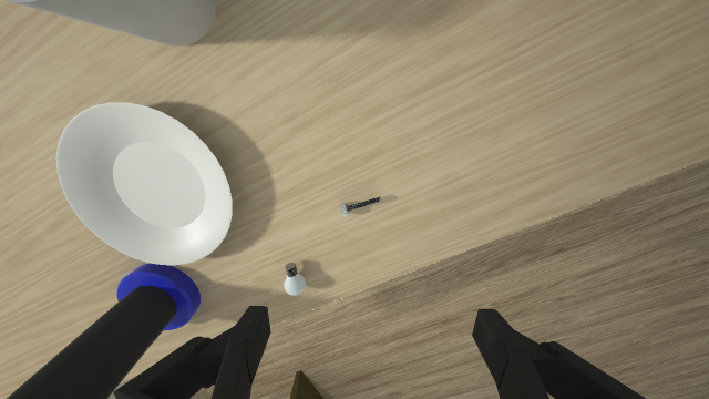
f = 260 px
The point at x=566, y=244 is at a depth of 112 cm.
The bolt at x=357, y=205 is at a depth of 27 cm.
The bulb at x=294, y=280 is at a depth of 29 cm.
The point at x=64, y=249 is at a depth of 31 cm.
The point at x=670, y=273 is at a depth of 116 cm.
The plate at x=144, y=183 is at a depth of 27 cm.
